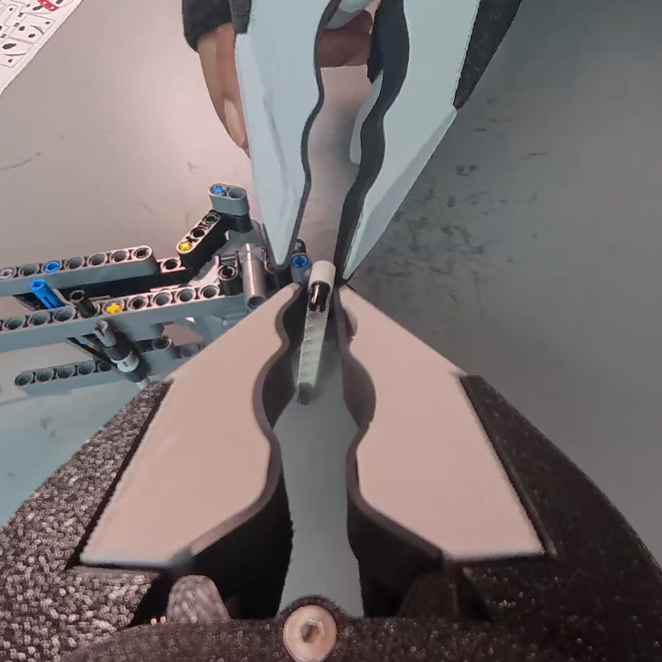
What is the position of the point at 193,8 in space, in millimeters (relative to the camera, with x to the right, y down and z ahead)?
(-46, -107, 155)

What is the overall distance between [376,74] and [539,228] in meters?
0.102

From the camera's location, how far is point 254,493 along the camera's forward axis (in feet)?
0.235

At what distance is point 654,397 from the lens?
0.177 meters

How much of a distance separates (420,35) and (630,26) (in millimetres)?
193

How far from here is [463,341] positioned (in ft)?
0.646

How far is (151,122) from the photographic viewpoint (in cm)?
27.4

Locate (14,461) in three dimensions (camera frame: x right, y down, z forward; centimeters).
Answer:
(-14.1, 5.8, 20.3)

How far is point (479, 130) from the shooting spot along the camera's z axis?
0.784 ft

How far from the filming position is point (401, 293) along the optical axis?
0.210m

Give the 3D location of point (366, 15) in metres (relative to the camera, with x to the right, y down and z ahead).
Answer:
(0.015, -0.131, 0.194)

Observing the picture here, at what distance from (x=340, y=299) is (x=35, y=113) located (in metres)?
0.280

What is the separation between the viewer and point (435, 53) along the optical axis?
140 millimetres

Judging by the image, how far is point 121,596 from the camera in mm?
58

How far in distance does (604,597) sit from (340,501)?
5.05 inches

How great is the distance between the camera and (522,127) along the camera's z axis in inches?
9.30
